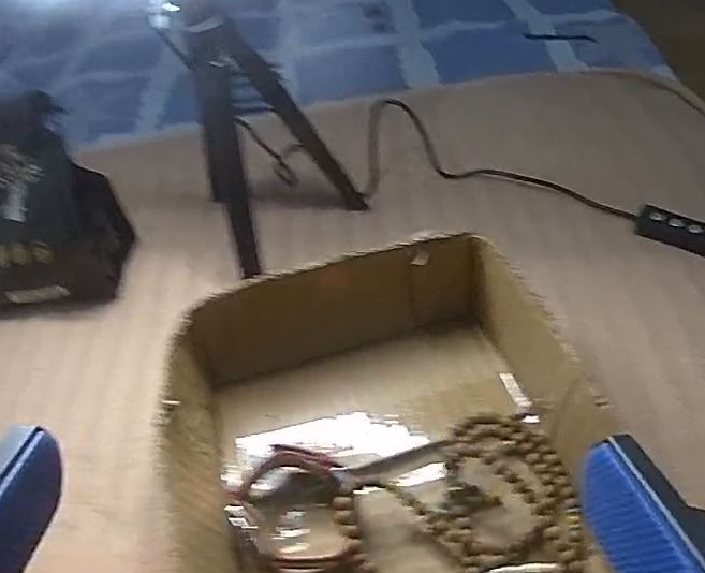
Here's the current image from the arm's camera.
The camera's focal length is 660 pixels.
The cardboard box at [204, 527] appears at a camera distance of 268 mm.
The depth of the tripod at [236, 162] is 389 mm.
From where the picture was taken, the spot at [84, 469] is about 341 mm away.
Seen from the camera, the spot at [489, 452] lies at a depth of 313 mm.
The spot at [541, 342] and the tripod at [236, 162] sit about 207 mm from each other.
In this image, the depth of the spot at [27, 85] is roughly 790 mm.
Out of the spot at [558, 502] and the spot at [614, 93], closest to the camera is the spot at [558, 502].
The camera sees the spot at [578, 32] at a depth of 670 mm.
